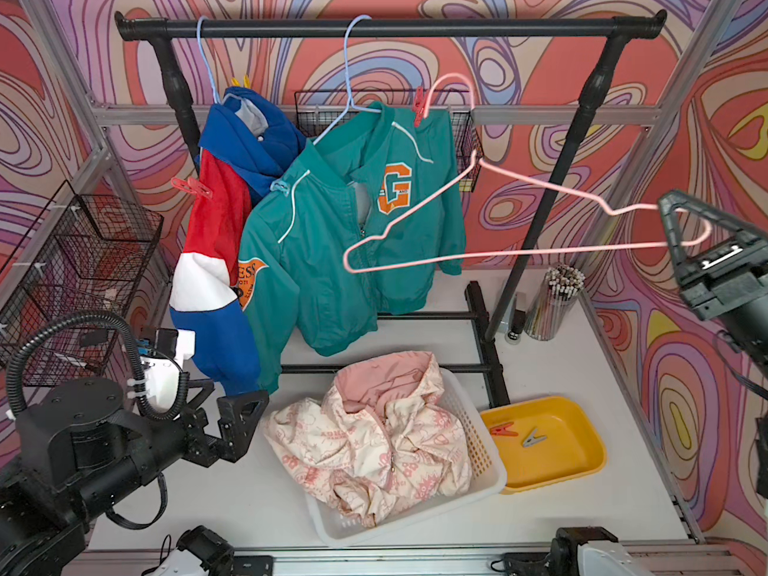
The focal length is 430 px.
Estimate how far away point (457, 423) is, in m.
0.852
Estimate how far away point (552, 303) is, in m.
0.982
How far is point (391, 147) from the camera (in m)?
0.671
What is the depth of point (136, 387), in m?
0.420
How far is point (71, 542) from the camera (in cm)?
34.1
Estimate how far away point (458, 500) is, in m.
0.755
